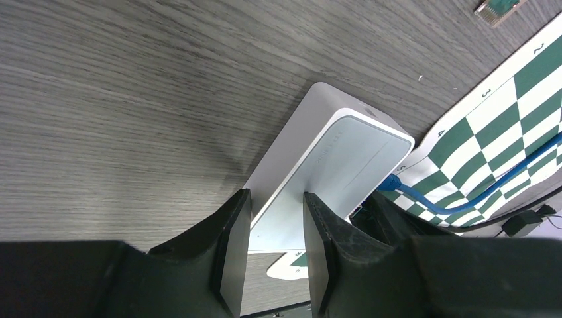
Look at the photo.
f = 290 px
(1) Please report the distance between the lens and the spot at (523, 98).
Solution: 217 mm
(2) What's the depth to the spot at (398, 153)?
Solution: 153 mm
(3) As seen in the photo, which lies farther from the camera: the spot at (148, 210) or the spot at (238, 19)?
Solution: The spot at (148, 210)
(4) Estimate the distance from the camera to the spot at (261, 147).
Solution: 145 mm
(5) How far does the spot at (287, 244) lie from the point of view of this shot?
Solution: 177 mm
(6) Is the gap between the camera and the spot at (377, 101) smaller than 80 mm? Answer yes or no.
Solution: No
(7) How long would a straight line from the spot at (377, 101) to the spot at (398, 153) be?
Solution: 30 mm
